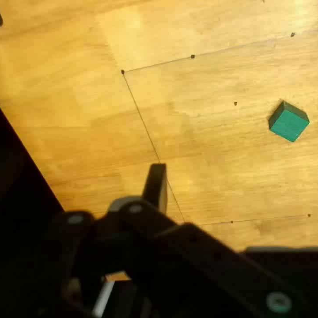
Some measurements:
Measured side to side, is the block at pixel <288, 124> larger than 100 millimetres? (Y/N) N
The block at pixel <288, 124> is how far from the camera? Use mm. Somewhere near 467 millimetres.
